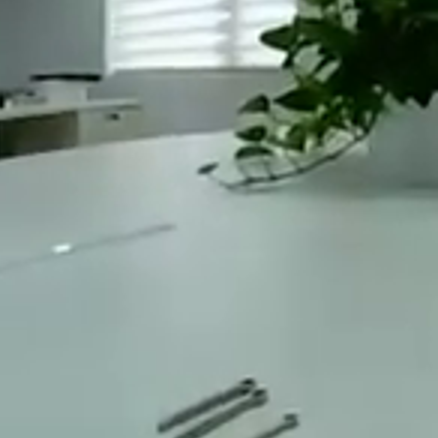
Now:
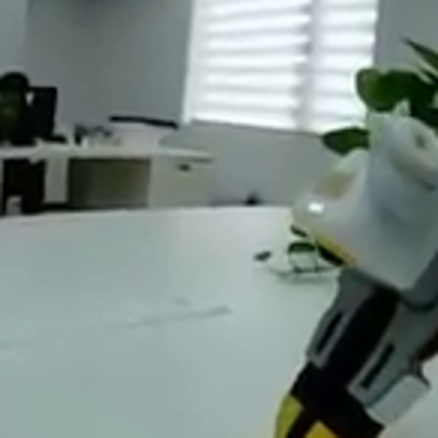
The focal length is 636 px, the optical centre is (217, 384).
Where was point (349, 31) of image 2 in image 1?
out of view
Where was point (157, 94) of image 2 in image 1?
[77, 49]
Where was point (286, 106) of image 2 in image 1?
[212, 44]
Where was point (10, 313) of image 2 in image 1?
out of view
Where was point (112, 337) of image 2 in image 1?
[31, 271]
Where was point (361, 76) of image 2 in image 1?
out of view
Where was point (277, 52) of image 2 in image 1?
out of view
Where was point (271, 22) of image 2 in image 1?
out of view
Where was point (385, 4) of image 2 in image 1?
out of view
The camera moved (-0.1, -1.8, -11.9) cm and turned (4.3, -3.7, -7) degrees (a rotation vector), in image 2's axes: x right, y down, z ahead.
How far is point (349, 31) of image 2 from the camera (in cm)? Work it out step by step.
Match in image 1: out of view, so can't triangulate
Estimated depth ≈ 300.7 cm
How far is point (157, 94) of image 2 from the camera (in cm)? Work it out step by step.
Match in image 1: (77, 49)
Lens distortion: too large to triangulate
Estimated depth ≈ 449.0 cm
